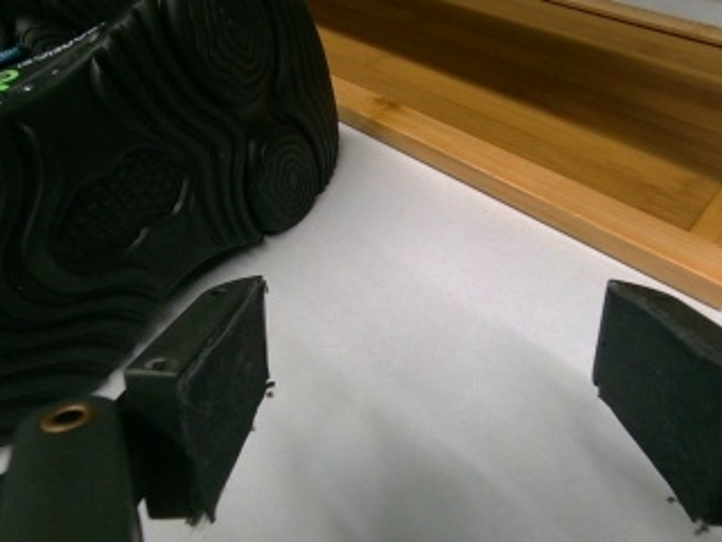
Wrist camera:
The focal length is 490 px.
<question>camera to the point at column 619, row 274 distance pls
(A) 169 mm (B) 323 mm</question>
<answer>A</answer>
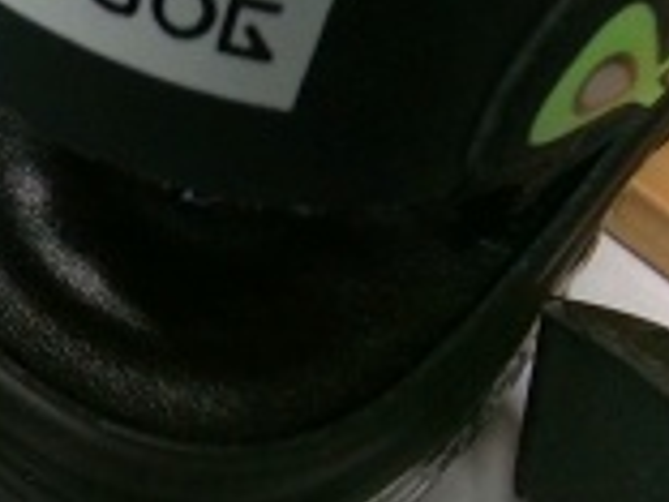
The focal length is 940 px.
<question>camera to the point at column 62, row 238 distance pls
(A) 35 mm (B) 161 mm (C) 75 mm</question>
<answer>C</answer>
